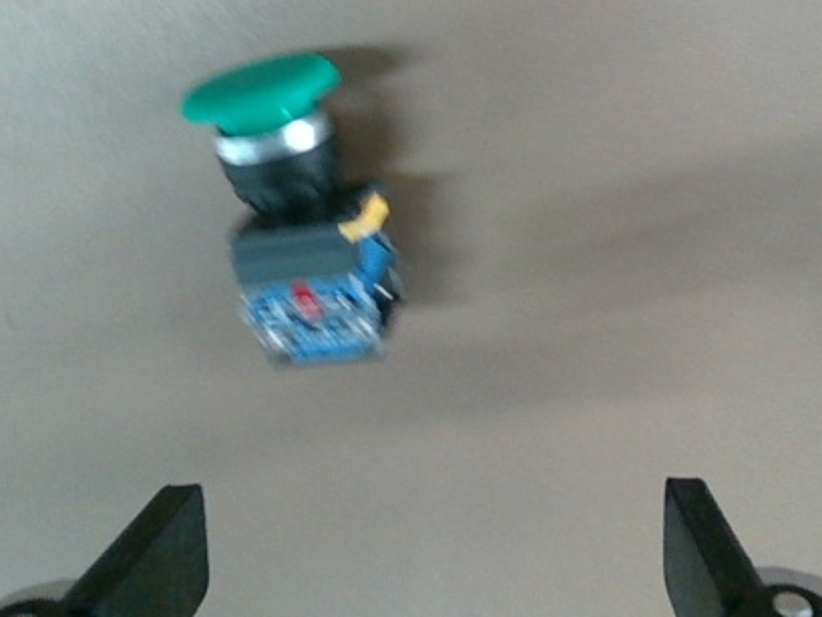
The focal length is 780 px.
Looking at this photo, what's the depth of the glossy domed green button? A rough figure will do. Answer in a sentence.
Relative to the camera, the glossy domed green button sits at a depth of 19 centimetres.
Report the longest visible dimension of the glossy domed green button. A rough figure will do. Answer in a sentence.
The longest side of the glossy domed green button is approximately 4 centimetres.
